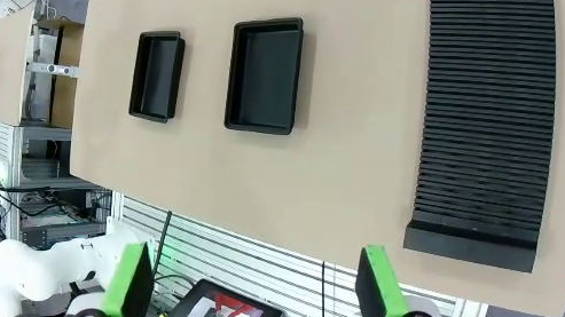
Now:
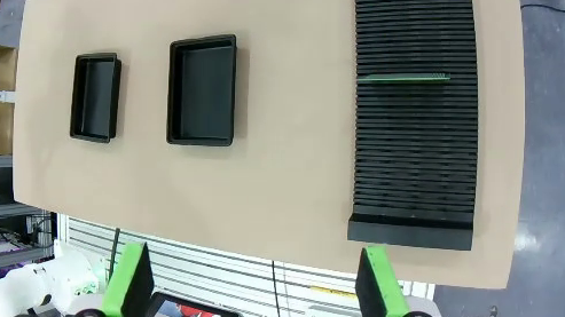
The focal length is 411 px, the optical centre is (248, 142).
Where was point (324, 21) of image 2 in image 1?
[396, 9]
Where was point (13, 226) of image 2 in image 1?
[72, 199]
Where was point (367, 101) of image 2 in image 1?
[437, 97]
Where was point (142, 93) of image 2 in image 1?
[204, 74]
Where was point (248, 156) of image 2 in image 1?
[307, 147]
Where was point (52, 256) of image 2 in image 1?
[103, 233]
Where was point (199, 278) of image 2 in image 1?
[247, 270]
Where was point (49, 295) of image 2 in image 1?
[94, 272]
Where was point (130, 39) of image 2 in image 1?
[195, 19]
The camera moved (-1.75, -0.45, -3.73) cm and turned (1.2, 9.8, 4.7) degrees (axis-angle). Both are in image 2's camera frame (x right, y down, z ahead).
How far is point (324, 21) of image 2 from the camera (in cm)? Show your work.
In image 1: (396, 9)
Lens distortion: too large to triangulate
Estimated depth ≈ 63.3 cm
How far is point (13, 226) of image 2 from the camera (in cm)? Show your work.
In image 1: (72, 199)
Lens distortion: too large to triangulate
Estimated depth ≈ 232.0 cm
